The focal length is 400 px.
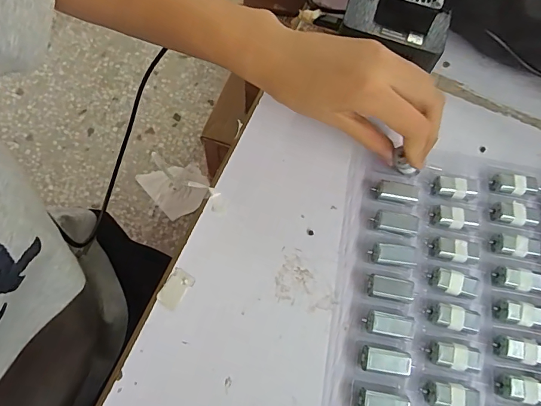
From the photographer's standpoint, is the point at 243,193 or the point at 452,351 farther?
the point at 243,193

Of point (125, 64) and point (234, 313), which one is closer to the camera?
point (234, 313)

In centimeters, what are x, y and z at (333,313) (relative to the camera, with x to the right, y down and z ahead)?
(4.1, 7.3, 26.5)

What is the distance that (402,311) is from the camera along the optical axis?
0.263 m

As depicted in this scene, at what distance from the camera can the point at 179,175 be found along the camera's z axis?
1.114 meters

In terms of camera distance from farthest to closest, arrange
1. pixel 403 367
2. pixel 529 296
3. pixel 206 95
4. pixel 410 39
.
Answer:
pixel 206 95
pixel 410 39
pixel 529 296
pixel 403 367

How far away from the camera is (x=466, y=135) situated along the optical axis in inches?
12.73

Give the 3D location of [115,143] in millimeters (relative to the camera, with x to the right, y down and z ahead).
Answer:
(-438, -169, 1130)

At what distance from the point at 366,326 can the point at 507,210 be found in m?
0.134

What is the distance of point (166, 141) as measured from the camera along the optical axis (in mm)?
1151

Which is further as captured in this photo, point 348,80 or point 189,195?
point 189,195

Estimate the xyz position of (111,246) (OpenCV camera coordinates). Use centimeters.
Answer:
(-18.8, 5.1, 46.8)

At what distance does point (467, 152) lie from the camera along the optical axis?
0.316 metres

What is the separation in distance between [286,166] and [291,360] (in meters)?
0.137

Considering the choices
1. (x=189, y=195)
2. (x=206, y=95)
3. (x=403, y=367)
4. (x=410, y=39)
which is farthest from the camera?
(x=206, y=95)

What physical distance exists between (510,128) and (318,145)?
0.160m

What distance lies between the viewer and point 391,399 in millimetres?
237

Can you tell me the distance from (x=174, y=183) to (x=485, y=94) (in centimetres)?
88.0

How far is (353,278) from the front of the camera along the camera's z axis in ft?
0.899

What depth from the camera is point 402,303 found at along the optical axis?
26.6 centimetres

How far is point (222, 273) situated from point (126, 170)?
0.920m

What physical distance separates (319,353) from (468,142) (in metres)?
0.201

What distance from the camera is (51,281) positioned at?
28.1cm
